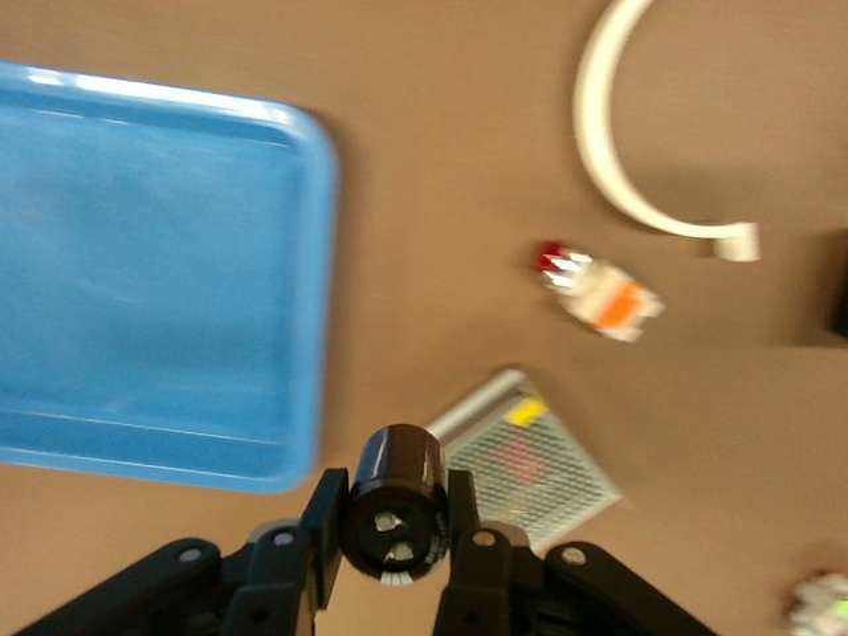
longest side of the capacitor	5.0 cm
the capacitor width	2.7 cm
